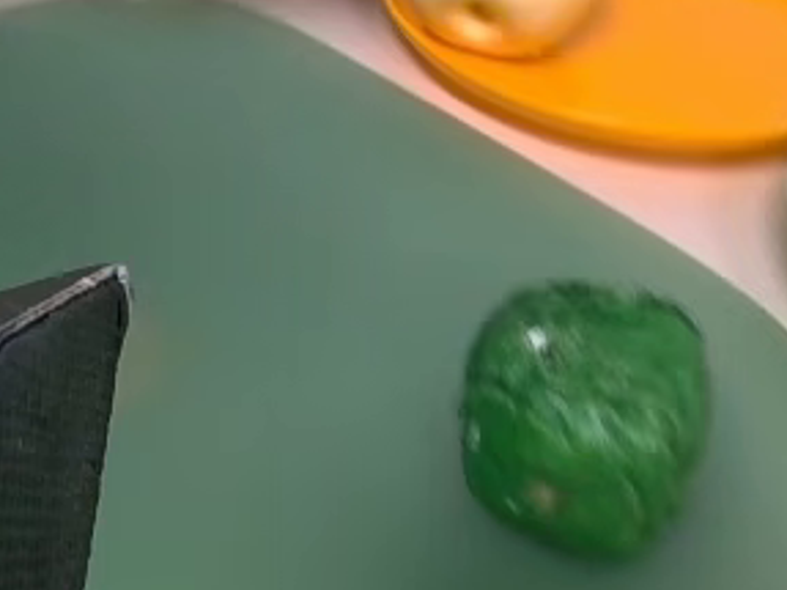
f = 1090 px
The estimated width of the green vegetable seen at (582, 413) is 4.9cm.
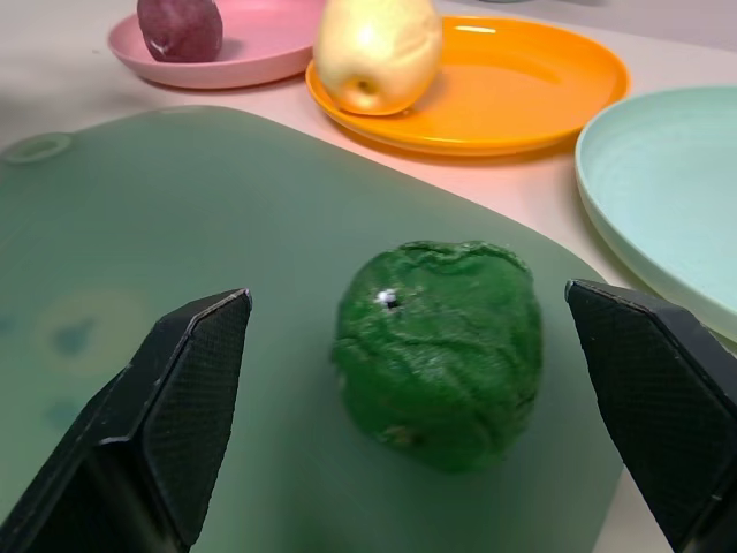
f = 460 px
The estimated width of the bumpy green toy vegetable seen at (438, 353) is 5.1cm.
